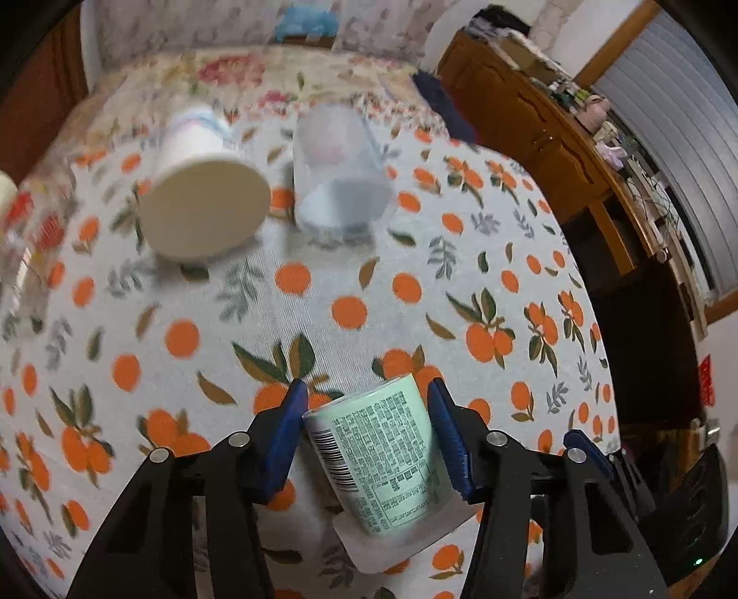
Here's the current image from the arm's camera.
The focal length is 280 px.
Check whether the distance from the camera to the spot at pixel <462, 331> is below 300 mm.
[A] Yes [B] No
A
Identify the one closer to the camera: the spot at pixel <554, 135> or the spot at pixel <483, 412>.
[A] the spot at pixel <483, 412> [B] the spot at pixel <554, 135>
A
Let me know the depth of the spot at pixel <526, 128>.
[A] 1041 mm [B] 1867 mm
A
how far between the spot at pixel <395, 519> and the spot at pixel <483, 412>
[A] 53 mm [B] 110 mm [C] 228 mm
B
So how far away from us is the spot at pixel <524, 190> in this picture?
[A] 284 mm [B] 144 mm [C] 73 mm
A
distance the spot at pixel <526, 128> and the spot at pixel <137, 359>
[A] 2790 mm [B] 1628 mm
B
